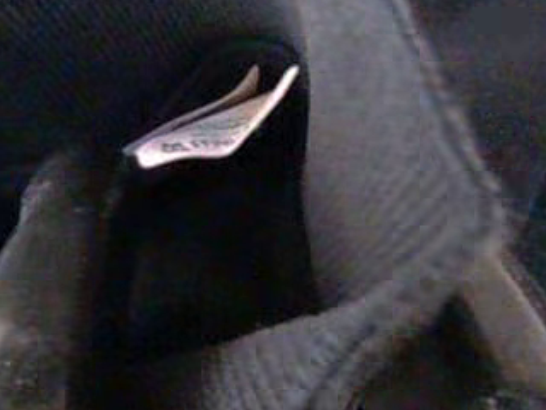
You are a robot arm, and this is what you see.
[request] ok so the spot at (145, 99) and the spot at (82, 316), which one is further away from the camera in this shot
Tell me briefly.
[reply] The spot at (145, 99), by depth.
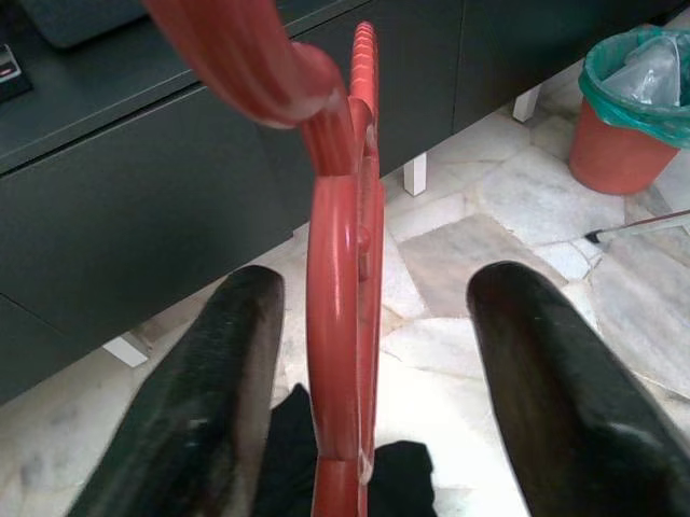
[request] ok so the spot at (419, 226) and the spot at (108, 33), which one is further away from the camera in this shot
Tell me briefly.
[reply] The spot at (419, 226), by depth.
